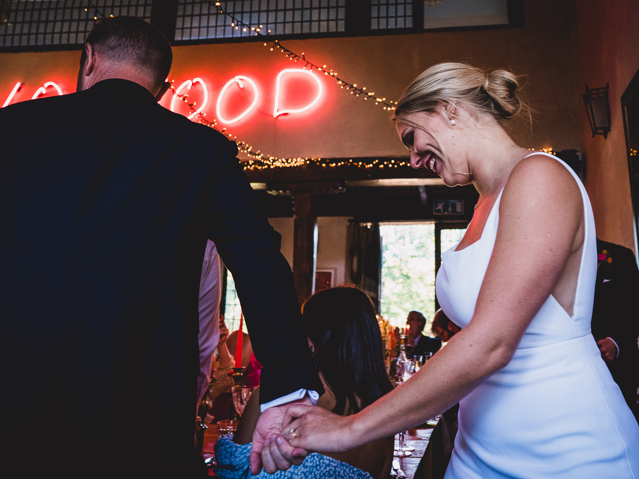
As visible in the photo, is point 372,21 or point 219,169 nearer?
point 219,169

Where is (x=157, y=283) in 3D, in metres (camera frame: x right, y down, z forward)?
(-0.32, 0.09, 1.05)

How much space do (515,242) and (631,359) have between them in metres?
2.38

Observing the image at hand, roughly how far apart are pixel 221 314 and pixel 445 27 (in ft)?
19.3

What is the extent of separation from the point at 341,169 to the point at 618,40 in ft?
10.9

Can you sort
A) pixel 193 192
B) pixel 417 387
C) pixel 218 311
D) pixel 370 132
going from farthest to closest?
pixel 370 132
pixel 218 311
pixel 193 192
pixel 417 387

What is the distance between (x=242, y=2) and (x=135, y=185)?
268 inches

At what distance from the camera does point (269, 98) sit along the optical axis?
6989 mm

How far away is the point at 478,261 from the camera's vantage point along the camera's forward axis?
3.61 ft

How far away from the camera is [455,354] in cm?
92

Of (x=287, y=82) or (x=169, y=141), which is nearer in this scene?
(x=169, y=141)

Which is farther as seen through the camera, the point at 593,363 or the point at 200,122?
the point at 200,122

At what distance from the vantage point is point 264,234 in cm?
116

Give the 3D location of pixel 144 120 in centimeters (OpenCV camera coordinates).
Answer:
(-38, -26, 116)

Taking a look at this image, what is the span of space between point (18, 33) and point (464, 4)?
6336 millimetres

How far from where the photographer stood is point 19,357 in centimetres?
97

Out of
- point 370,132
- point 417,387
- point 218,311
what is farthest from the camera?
point 370,132

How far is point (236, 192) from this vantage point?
46.8 inches

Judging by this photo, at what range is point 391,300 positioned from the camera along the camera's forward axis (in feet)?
30.3

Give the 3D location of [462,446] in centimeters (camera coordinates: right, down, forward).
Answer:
(31, 45, 114)

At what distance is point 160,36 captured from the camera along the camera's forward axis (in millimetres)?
1357

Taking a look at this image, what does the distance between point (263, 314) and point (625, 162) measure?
390 cm

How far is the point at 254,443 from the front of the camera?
1.15 metres
